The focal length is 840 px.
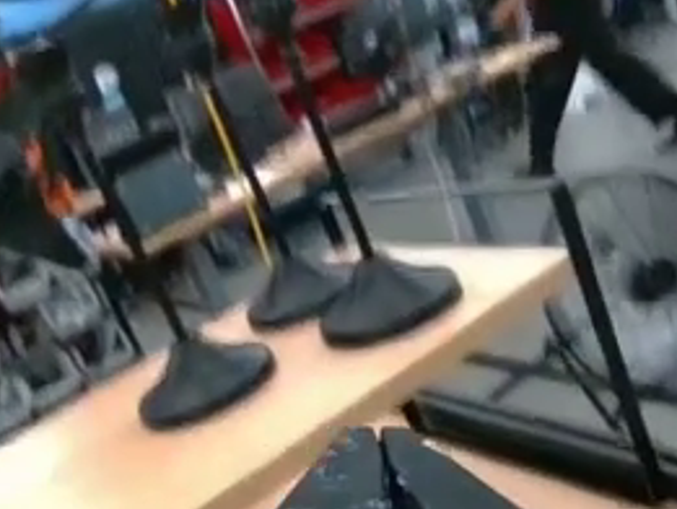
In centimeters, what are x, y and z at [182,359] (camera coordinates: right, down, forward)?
(-7.3, 4.9, 38.5)

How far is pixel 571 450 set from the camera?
47.7cm

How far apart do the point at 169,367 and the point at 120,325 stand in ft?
7.07

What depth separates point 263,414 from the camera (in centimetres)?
34.3

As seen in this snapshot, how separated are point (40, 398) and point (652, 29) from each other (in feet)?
15.76

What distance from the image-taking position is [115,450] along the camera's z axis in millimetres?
368

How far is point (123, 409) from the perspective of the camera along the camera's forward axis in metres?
0.42

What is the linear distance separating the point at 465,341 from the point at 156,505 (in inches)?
5.58

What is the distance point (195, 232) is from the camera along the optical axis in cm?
243.7

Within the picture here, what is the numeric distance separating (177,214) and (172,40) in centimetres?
203.3

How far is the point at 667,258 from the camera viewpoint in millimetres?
2020

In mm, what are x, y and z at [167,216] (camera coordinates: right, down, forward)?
(-498, -105, 2405)

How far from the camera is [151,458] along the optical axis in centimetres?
34.6

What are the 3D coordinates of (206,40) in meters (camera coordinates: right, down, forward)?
(-0.067, -0.105, 0.421)

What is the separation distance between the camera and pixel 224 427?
13.63 inches

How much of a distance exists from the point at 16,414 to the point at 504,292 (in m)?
2.17

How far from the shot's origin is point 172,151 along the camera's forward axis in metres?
2.42
